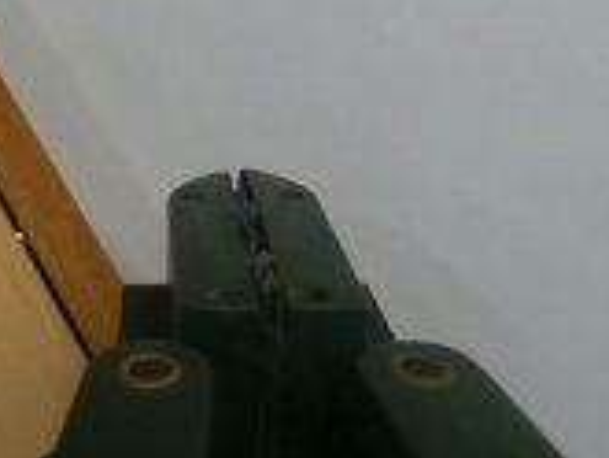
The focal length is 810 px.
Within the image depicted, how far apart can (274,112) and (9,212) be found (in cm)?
5.6

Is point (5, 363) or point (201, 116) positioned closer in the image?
point (5, 363)

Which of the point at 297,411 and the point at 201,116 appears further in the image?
the point at 201,116

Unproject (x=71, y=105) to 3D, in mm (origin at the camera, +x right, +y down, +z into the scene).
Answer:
(-44, -23, 145)

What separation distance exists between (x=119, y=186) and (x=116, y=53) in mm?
29

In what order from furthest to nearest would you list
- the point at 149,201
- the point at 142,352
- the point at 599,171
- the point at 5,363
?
the point at 599,171
the point at 149,201
the point at 5,363
the point at 142,352

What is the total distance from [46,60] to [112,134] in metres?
0.021

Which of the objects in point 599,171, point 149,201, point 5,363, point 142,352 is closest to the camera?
point 142,352

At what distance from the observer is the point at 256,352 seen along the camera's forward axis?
77 mm

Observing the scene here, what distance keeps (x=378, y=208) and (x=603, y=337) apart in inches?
1.70

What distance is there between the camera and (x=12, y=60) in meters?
0.146

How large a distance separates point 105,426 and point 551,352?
0.100m

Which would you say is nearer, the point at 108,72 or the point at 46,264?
the point at 46,264

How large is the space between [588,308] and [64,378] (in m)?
0.092

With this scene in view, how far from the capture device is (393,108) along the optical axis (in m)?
0.158

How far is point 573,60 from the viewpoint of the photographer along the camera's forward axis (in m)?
0.172

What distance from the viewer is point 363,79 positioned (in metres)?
0.160

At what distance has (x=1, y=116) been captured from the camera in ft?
0.436

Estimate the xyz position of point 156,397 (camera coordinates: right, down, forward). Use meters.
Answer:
(-0.012, 0.014, 0.066)

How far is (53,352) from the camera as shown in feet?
0.346

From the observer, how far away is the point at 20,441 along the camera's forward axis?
96 mm

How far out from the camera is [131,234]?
0.134 m

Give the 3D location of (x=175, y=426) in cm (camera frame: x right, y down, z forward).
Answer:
(-1.0, 1.5, 6.3)
